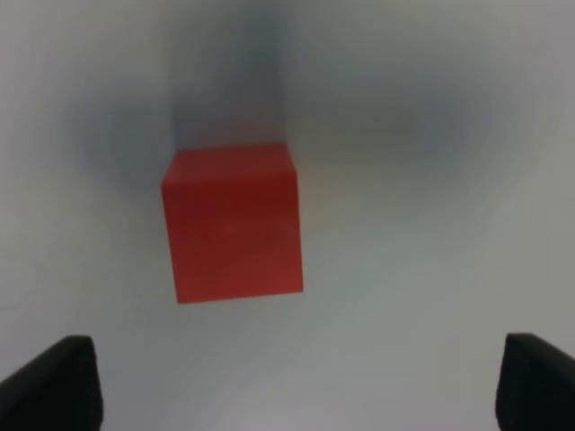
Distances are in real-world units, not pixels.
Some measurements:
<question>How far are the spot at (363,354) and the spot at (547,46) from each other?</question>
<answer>13.8 cm</answer>
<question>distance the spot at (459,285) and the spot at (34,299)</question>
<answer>16.6 cm</answer>
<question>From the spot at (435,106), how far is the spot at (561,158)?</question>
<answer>5.6 cm</answer>
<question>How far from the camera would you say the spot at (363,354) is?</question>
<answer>22.8 cm</answer>
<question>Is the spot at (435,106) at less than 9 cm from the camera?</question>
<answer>no</answer>
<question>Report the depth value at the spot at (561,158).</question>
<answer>21.4 cm</answer>
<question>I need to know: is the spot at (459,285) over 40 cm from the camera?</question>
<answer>no</answer>
